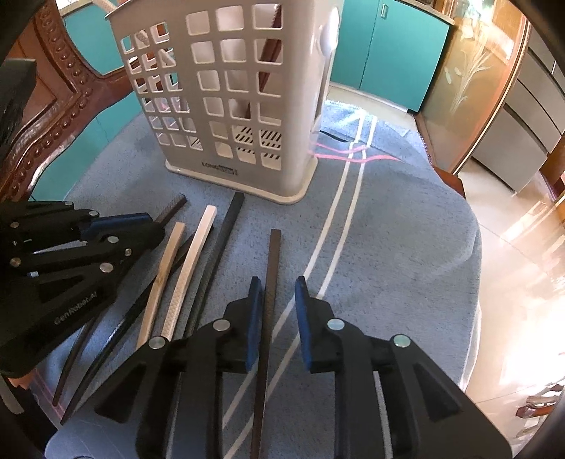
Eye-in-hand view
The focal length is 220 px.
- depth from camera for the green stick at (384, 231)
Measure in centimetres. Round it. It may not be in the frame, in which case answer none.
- none
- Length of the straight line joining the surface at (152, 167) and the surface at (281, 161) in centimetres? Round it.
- 13cm
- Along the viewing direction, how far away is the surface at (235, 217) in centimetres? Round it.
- 15cm
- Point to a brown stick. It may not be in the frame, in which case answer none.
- (274, 254)
